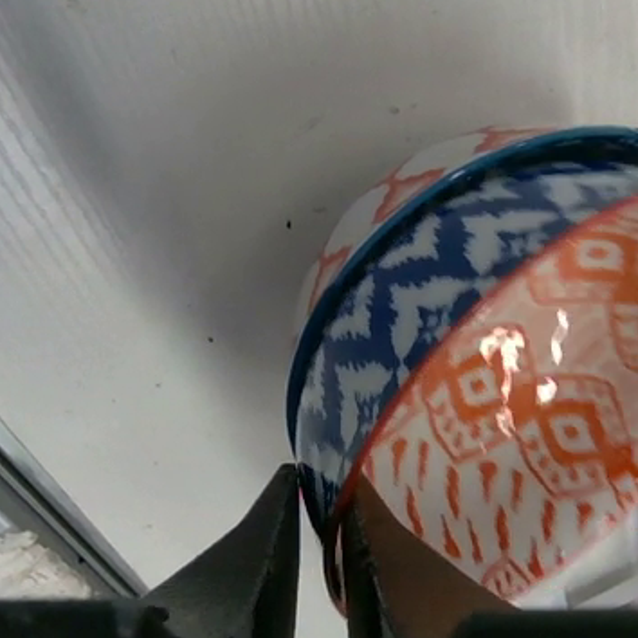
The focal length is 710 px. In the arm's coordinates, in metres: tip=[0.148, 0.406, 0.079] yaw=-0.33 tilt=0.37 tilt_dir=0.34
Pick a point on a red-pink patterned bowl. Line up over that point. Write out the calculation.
Red-pink patterned bowl: pixel (583, 372)
Spot straight below the gripper: (255, 296)
Error right in the image ≈ 0.079 m
Error up in the image ≈ -0.013 m
Image right, in the arm's axes = (cos(yaw), sin(yaw)) = (cos(-0.33), sin(-0.33)) = (0.946, -0.324)
Image up, in the arm's axes = (-sin(yaw), cos(yaw)) = (0.324, 0.946)
Move = error right · image right + error up · image up = 0.079 · (0.946, -0.324) + (-0.013) · (0.324, 0.946) = (0.071, -0.038) m
New position = tip + move = (0.148, 0.406) + (0.071, -0.038) = (0.219, 0.368) m
Length of the move = √(0.071² + (-0.038)²) = 0.081 m
Lined up before the move (within 0.02 m)? 0.081 ≥ 0.02, so no
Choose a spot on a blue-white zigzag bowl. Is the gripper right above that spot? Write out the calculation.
Blue-white zigzag bowl: pixel (410, 264)
Spot straight below the gripper: (255, 296)
Error right in the image ≈ 0.015 m
Error up in the image ≈ 0.044 m
Image right, in the arm's axes = (cos(yaw), sin(yaw)) = (cos(-0.33), sin(-0.33)) = (0.946, -0.324)
Image up, in the arm's axes = (-sin(yaw), cos(yaw)) = (0.324, 0.946)
Move = error right · image right + error up · image up = 0.015 · (0.946, -0.324) + 0.044 · (0.324, 0.946) = (0.028, 0.037) m
New position = tip + move = (0.148, 0.406) + (0.028, 0.037) = (0.176, 0.443) m
Length of the move = √(0.028² + 0.037²) = 0.046 m
Lined up (within 0.02 m)? 0.046 ≥ 0.02, so no
